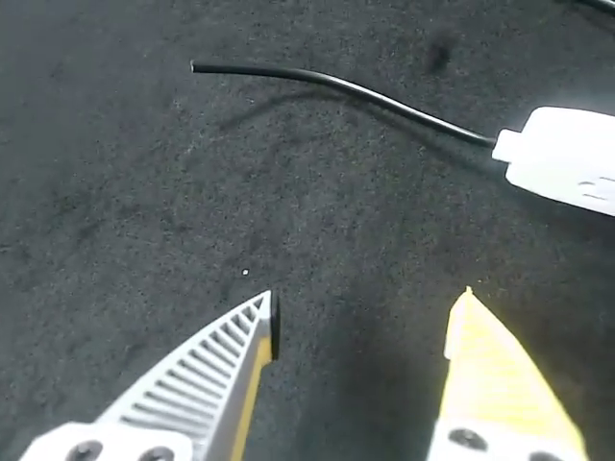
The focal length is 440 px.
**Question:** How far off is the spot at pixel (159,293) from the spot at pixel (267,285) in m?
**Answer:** 0.044 m

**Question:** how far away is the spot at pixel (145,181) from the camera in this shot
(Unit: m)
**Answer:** 0.192 m

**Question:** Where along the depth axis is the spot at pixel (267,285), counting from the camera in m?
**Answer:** 0.169 m

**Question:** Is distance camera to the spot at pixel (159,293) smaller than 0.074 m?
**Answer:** no

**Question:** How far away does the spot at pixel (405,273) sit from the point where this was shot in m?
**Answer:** 0.162 m

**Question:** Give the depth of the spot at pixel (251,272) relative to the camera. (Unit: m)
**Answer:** 0.171 m

